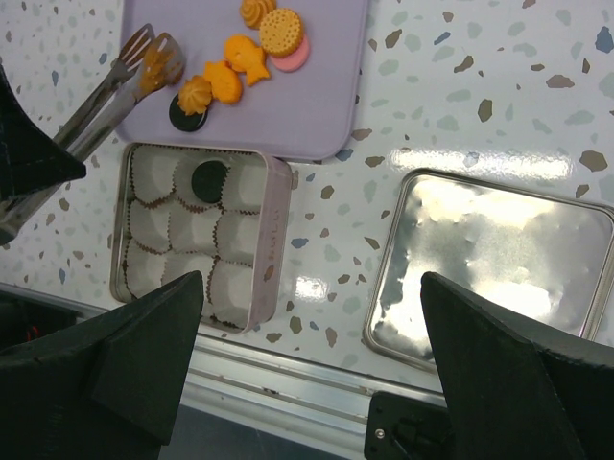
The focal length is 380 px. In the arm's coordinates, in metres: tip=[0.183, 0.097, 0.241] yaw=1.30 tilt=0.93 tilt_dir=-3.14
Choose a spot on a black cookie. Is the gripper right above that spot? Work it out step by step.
Black cookie: at (188, 124)
Spot straight below the gripper: (393, 256)
Error right in the image ≈ -0.227 m
Error up in the image ≈ 0.146 m
Image right, in the arm's axes = (cos(yaw), sin(yaw)) = (cos(1.30), sin(1.30)) = (0.267, 0.964)
Image up, in the arm's axes = (-sin(yaw), cos(yaw)) = (-0.964, 0.267)
Move = error right × image right + error up × image up = -0.227 × (0.267, 0.964) + 0.146 × (-0.964, 0.267) = (-0.201, -0.180) m
New position = tip + move = (0.183, 0.097) + (-0.201, -0.180) = (-0.018, -0.083) m
Distance to move = √((-0.201)² + (-0.180)²) = 0.270 m
Lined up (within 0.02 m)? 0.270 ≥ 0.02, so no
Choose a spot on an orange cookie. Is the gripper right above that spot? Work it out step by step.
Orange cookie: at (282, 24)
Spot straight below the gripper: (393, 256)
Error right in the image ≈ -0.107 m
Error up in the image ≈ 0.234 m
Image right, in the arm's axes = (cos(yaw), sin(yaw)) = (cos(1.30), sin(1.30)) = (0.267, 0.964)
Image up, in the arm's axes = (-sin(yaw), cos(yaw)) = (-0.964, 0.267)
Move = error right × image right + error up × image up = -0.107 × (0.267, 0.964) + 0.234 × (-0.964, 0.267) = (-0.254, -0.041) m
New position = tip + move = (0.183, 0.097) + (-0.254, -0.041) = (-0.071, 0.056) m
Distance to move = √((-0.254)² + (-0.041)²) = 0.257 m
Lined up (within 0.02 m)? 0.257 ≥ 0.02, so no
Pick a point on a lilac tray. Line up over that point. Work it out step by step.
Lilac tray: at (293, 115)
Spot straight below the gripper: (393, 256)
Error right in the image ≈ -0.105 m
Error up in the image ≈ 0.146 m
Image right, in the arm's axes = (cos(yaw), sin(yaw)) = (cos(1.30), sin(1.30)) = (0.267, 0.964)
Image up, in the arm's axes = (-sin(yaw), cos(yaw)) = (-0.964, 0.267)
Move = error right × image right + error up × image up = -0.105 × (0.267, 0.964) + 0.146 × (-0.964, 0.267) = (-0.169, -0.062) m
New position = tip + move = (0.183, 0.097) + (-0.169, -0.062) = (0.014, 0.035) m
Distance to move = √((-0.169)² + (-0.062)²) = 0.180 m
Lined up before moving (within 0.02 m)? 0.180 ≥ 0.02, so no
